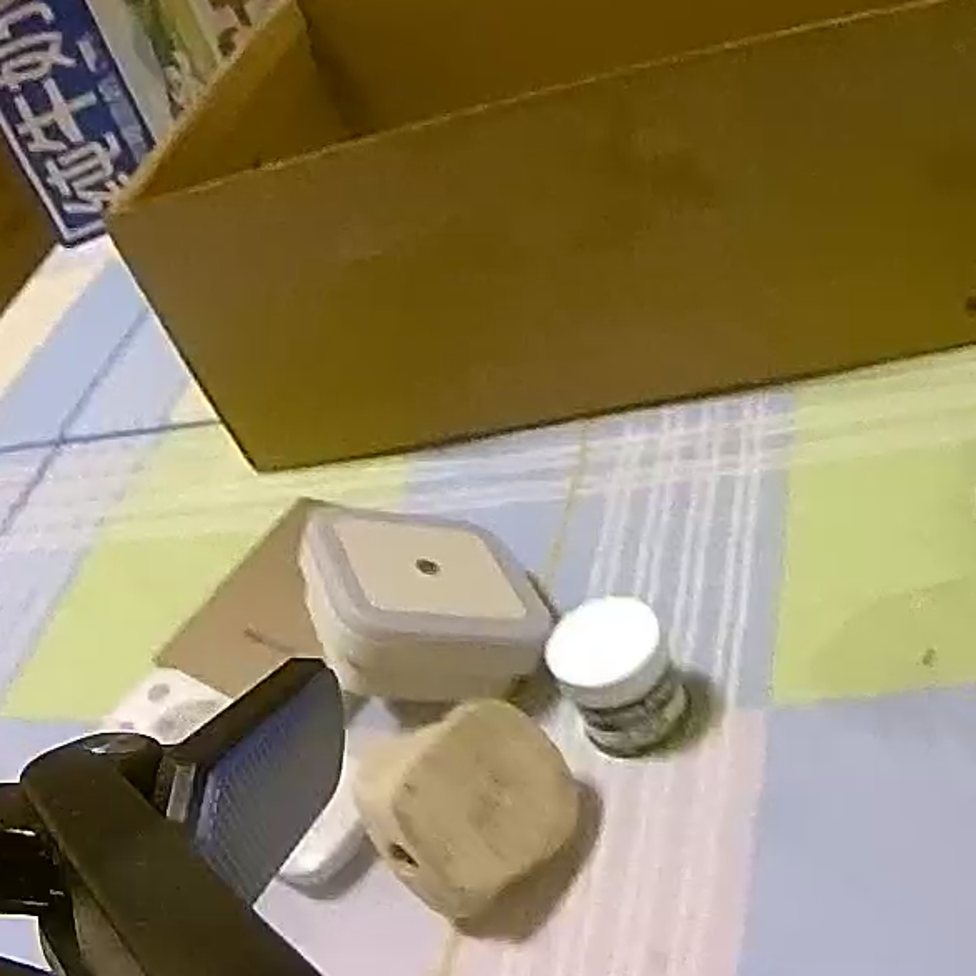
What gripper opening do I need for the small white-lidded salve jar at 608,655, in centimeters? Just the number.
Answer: 2.8
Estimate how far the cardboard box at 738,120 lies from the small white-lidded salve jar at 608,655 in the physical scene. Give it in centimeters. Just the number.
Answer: 16.3
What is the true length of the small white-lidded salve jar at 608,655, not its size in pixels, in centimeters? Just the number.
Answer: 4.3
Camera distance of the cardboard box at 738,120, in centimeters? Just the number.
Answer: 37.1
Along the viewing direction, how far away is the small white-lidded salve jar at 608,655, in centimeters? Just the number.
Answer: 31.6
